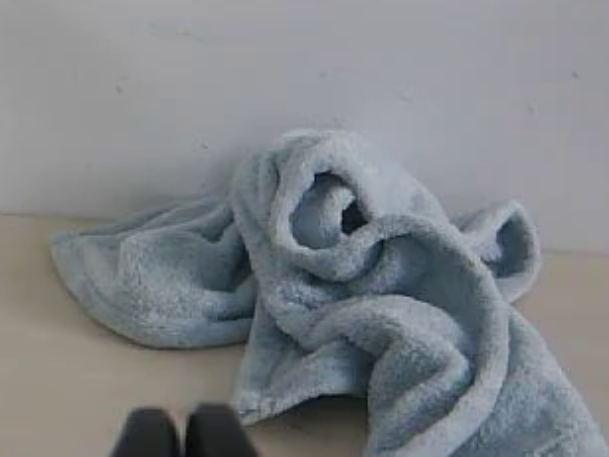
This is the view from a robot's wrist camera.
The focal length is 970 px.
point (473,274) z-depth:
52.0 centimetres
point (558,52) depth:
62.0 centimetres
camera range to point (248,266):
61.2 centimetres
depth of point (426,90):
64.7 centimetres
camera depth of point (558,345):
56.6 centimetres
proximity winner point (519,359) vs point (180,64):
point (519,359)
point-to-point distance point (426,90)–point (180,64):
16.8 centimetres
